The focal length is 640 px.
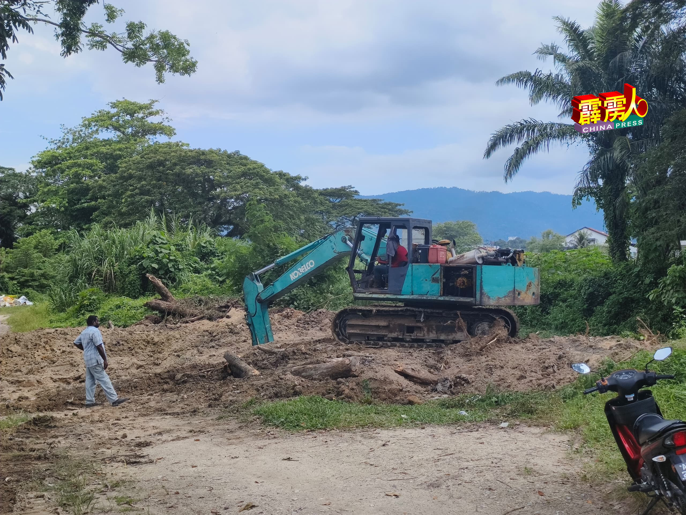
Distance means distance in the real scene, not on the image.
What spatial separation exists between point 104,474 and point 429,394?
4.71 metres

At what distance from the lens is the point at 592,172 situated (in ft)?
71.6

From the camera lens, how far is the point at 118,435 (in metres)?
7.73

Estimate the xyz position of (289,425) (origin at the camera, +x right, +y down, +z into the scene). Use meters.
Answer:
(-0.65, 2.02, 7.67)

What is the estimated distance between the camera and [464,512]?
481 cm

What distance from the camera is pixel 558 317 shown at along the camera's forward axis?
1720 centimetres

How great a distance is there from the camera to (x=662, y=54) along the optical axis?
18.1 metres

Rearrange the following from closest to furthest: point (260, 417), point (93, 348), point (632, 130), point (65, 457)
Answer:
point (65, 457), point (260, 417), point (93, 348), point (632, 130)

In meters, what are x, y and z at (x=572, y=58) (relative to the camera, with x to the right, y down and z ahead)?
(7.97, -6.92, 22.09)

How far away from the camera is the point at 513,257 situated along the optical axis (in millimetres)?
13000

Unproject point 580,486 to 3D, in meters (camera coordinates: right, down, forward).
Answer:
(1.92, 1.85, 5.12)

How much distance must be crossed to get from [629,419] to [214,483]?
353 centimetres

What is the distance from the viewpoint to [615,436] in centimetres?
464

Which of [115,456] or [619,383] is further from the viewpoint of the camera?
[115,456]

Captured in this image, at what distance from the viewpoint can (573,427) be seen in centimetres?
678

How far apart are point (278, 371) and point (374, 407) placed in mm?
2590

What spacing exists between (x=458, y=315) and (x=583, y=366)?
8.40 metres

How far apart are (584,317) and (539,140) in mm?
8009

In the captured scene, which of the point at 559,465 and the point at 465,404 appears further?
the point at 465,404

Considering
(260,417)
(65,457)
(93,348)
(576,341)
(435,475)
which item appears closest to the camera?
(435,475)

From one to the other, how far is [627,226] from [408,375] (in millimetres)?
13685

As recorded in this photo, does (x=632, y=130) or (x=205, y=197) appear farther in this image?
(x=205, y=197)

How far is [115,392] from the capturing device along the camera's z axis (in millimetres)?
9828
